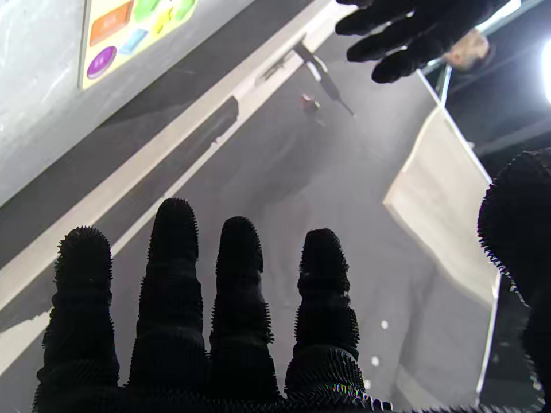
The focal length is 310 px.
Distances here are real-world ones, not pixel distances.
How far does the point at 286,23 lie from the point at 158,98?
1.498 feet

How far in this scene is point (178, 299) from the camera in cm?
9.0

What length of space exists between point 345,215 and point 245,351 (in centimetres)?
73.3

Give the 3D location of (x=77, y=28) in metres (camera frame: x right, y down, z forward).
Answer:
(-0.184, -0.166, 0.272)

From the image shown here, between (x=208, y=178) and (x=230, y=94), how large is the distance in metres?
0.210

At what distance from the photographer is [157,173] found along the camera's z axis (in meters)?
0.555

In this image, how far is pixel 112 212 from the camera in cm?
49.4

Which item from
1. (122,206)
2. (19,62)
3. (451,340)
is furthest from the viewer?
(451,340)

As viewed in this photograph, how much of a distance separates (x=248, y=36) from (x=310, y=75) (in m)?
0.192

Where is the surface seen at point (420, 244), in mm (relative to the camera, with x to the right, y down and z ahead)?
(408, 109, 950)

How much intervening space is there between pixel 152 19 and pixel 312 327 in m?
0.435

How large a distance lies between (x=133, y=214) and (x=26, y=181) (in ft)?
0.536

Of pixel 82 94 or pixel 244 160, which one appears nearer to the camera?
pixel 82 94

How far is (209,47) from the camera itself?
2.253 feet

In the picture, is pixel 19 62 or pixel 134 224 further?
pixel 134 224

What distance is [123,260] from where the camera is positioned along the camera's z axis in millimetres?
490

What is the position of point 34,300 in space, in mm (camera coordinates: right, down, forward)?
(-341, 133, 401)

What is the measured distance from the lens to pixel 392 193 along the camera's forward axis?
931 mm

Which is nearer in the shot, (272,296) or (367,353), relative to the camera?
(272,296)

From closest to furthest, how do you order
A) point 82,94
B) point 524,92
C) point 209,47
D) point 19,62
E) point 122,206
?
point 19,62
point 82,94
point 122,206
point 209,47
point 524,92

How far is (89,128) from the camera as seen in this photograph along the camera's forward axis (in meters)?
0.480

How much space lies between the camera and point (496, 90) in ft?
11.784

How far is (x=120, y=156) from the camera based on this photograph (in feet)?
1.713
